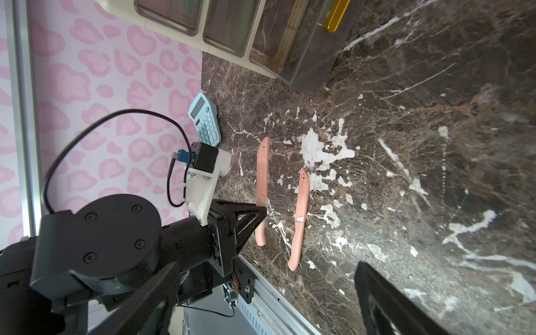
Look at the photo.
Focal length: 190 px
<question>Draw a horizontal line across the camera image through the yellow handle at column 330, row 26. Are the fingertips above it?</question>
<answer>No.</answer>
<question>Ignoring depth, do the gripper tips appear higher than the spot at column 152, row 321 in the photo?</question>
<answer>Yes.</answer>
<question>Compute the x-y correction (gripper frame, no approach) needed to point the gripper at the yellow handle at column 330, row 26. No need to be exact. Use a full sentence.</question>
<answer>To line the gripper up with the yellow handle at column 330, row 26 in its own frame, it should move 7 cm right and 13 cm up.</answer>
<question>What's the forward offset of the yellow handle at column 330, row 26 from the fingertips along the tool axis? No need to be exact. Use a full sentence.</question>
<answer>The fingertips would draw even with the yellow handle at column 330, row 26 after a forward move of 20 cm.</answer>
